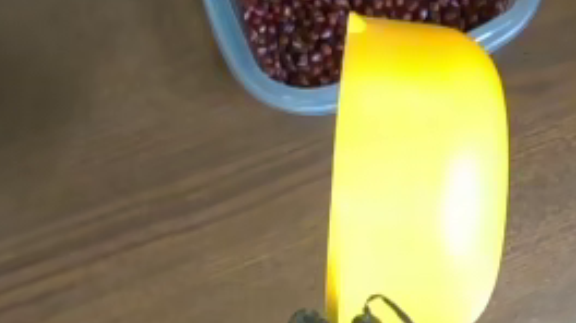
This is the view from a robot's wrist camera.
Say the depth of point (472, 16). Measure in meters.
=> That's 0.354 m.
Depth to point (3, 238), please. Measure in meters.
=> It's about 0.395 m away.
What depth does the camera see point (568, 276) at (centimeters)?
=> Close to 36.5 cm.
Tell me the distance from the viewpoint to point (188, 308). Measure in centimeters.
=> The camera is 37.8 cm from point (188, 308).
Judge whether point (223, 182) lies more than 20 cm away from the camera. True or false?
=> true
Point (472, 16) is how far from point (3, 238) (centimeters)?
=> About 27.4 cm.
